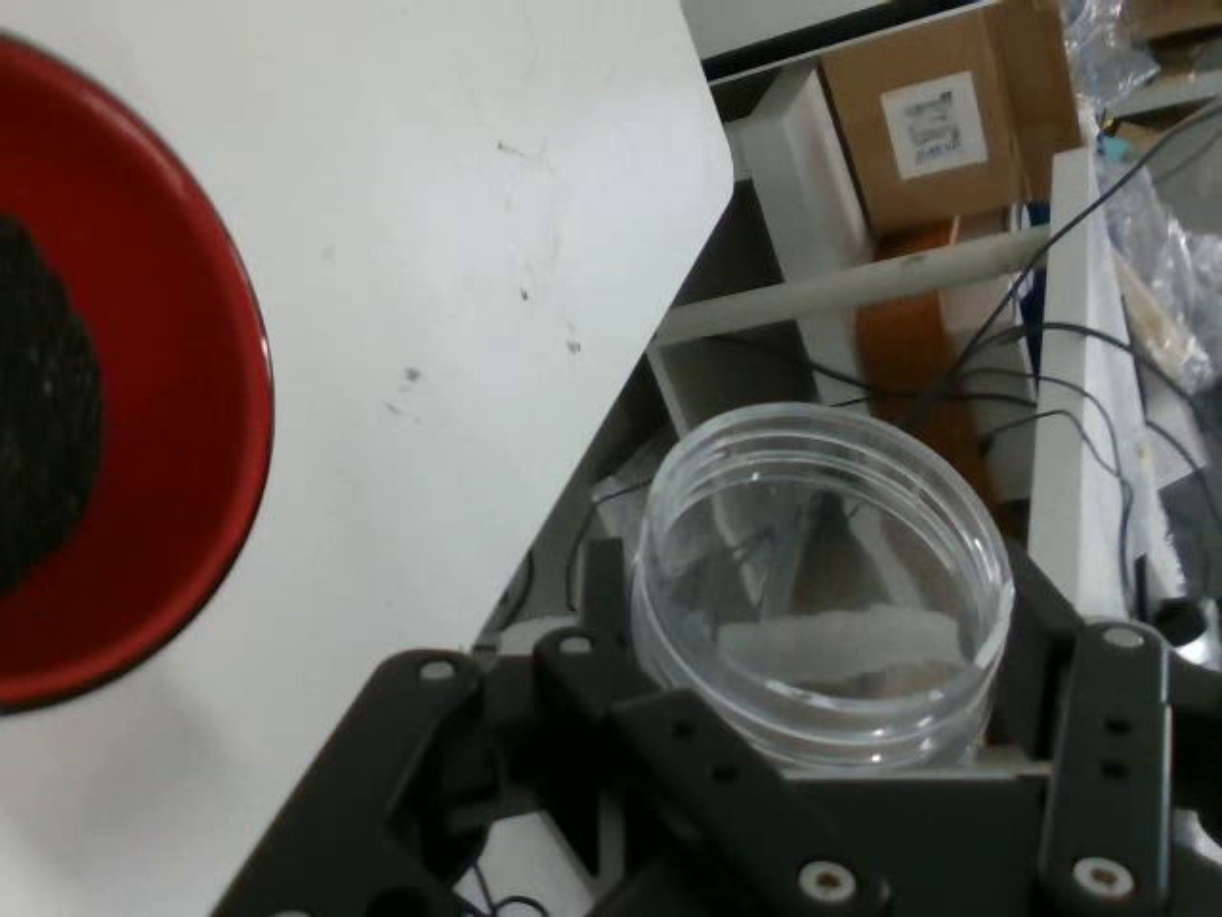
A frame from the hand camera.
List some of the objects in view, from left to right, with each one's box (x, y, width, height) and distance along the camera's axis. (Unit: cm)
- red bowl: [0, 38, 273, 671]; 31.4 cm
- cardboard box: [823, 0, 260, 237]; 126.2 cm
- clear plastic bag: [1062, 0, 97, 115]; 134.7 cm
- clear plastic bag: [1100, 160, 122, 232]; 158.0 cm

